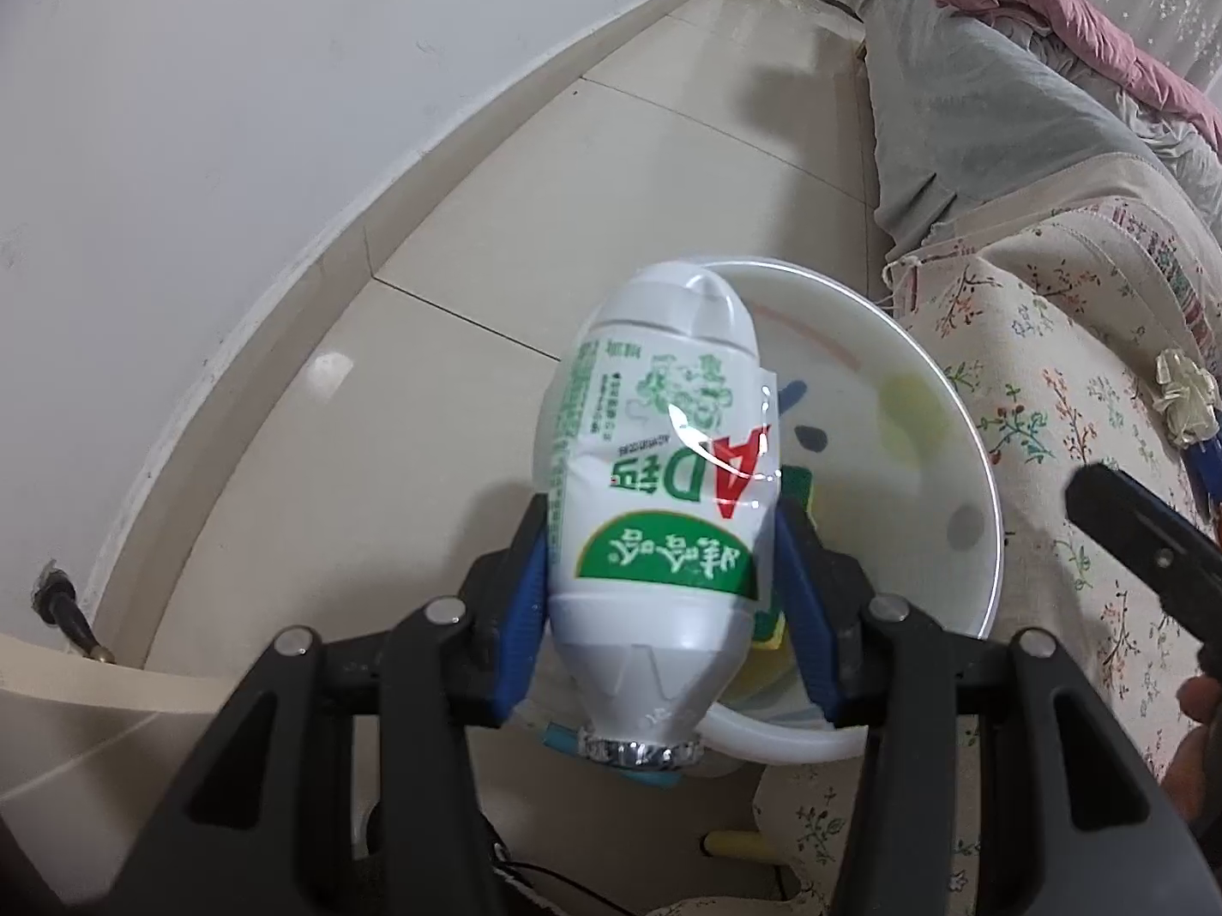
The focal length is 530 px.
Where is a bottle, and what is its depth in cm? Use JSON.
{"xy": [656, 491], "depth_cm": 10.5}
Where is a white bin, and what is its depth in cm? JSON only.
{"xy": [960, 431], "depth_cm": 20.7}
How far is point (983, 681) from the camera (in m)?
0.06
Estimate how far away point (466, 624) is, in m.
0.07
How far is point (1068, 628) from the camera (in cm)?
14.7
